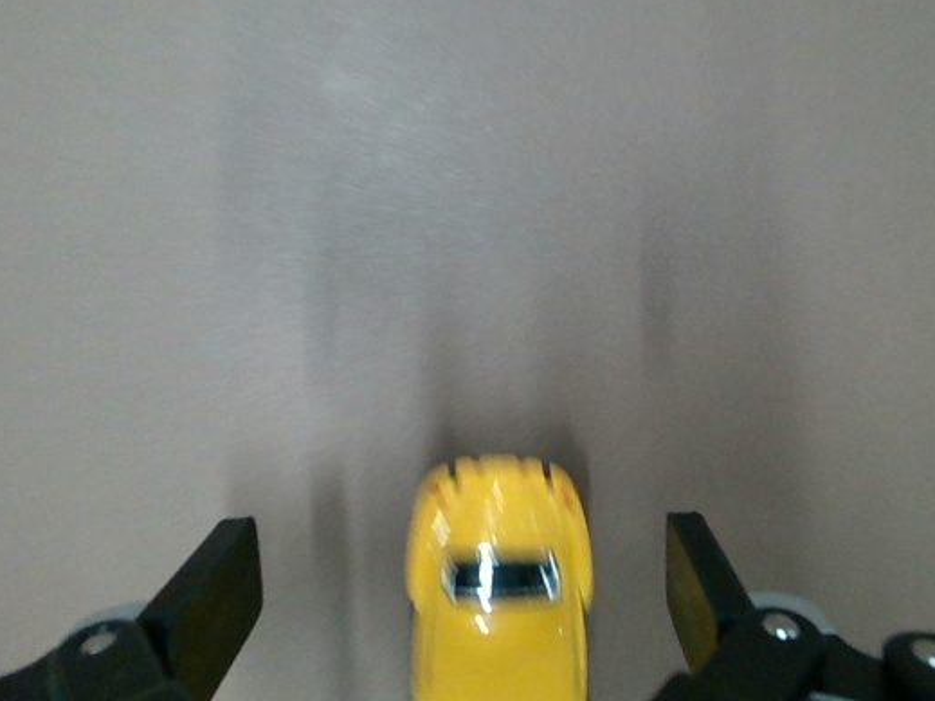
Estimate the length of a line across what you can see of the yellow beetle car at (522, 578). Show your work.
Real span: about 4.2 cm
Edge pixels: (406, 578), (591, 578)
Span in pixels = 591 - 406 = 185 px
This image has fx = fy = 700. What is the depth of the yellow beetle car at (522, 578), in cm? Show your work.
Depth = focal length * real span / span in pixels = 700 * 4.2 / 185 = 15.9 cm
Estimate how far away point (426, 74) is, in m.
0.20
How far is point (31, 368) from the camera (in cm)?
19.1
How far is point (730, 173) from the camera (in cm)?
19.8
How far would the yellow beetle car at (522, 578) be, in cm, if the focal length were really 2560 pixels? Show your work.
Depth = focal length * real span / span in pixels = 2560 * 4.2 / 185 = 58.1 cm
